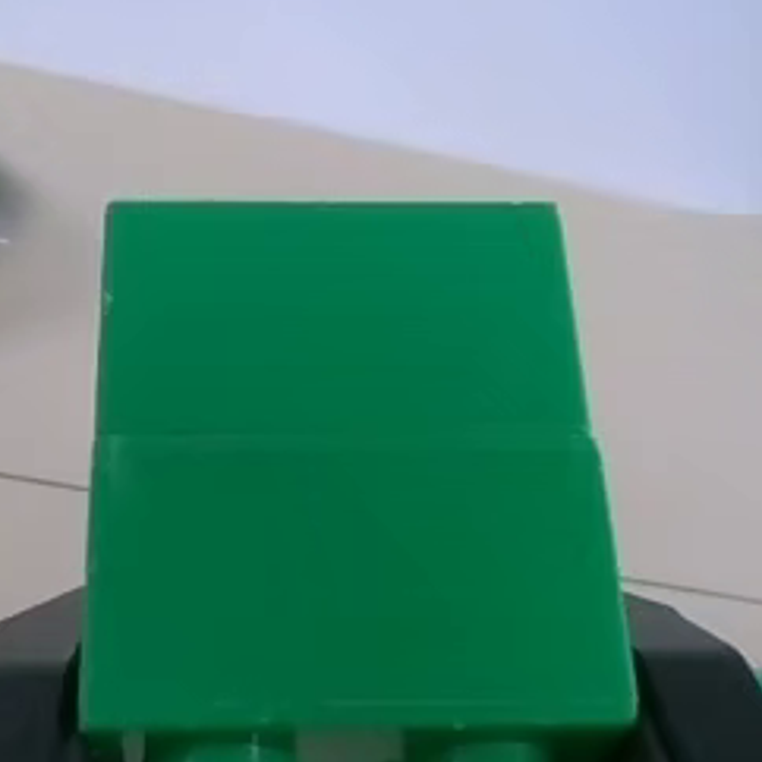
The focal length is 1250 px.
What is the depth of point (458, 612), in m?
0.073
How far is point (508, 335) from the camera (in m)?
0.081
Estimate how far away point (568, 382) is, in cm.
8.0
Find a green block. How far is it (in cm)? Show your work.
Position in the image: (360, 580)
Edges: (89, 551), (612, 551)
Apparent size = 612 − 89 = 523 px
Real size ≈ 3.1 cm
Distance from the camera = focal length × real size ÷ apparent size = 1250 × 3.1 ÷ 523 = 7.4 cm
